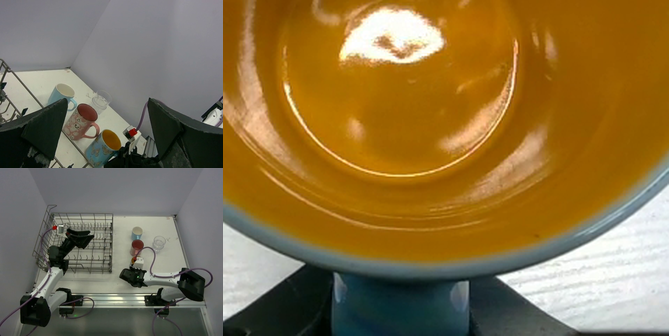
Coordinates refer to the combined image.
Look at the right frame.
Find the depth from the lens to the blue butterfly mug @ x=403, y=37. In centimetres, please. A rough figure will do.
14 cm

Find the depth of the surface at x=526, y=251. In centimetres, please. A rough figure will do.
7 cm

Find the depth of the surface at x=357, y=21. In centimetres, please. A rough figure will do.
14 cm

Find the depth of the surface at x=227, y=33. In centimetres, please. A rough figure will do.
11 cm

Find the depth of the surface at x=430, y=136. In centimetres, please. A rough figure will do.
14 cm

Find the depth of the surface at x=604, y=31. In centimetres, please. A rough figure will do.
11 cm

